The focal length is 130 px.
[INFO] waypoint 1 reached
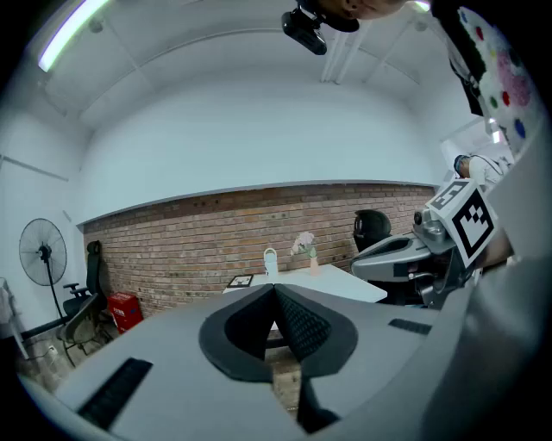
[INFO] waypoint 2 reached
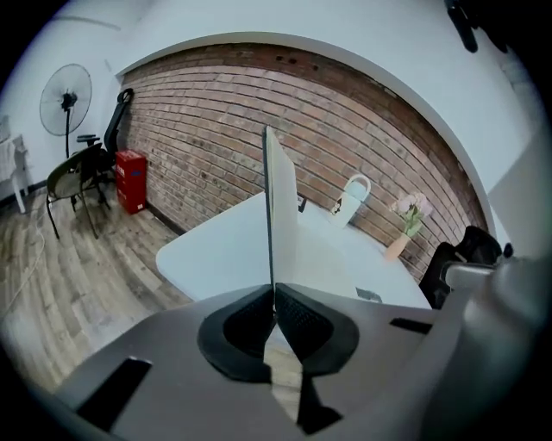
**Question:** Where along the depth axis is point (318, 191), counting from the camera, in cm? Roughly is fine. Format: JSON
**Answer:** {"result_cm": 61}

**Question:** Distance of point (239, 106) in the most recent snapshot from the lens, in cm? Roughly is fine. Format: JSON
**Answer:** {"result_cm": 53}

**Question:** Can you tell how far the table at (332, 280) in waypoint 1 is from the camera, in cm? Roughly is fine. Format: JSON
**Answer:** {"result_cm": 70}

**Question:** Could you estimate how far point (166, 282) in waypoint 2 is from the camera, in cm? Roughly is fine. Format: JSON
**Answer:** {"result_cm": 66}

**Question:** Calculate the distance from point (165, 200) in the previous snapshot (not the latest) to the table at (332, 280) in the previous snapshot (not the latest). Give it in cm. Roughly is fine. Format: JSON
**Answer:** {"result_cm": 137}

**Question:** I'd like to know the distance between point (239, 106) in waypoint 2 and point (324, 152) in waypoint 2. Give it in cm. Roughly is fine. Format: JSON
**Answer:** {"result_cm": 50}

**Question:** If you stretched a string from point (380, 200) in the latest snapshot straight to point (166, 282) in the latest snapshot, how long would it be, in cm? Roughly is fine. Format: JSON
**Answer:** {"result_cm": 134}

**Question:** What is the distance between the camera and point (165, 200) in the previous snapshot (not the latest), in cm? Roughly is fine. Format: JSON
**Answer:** {"result_cm": 89}

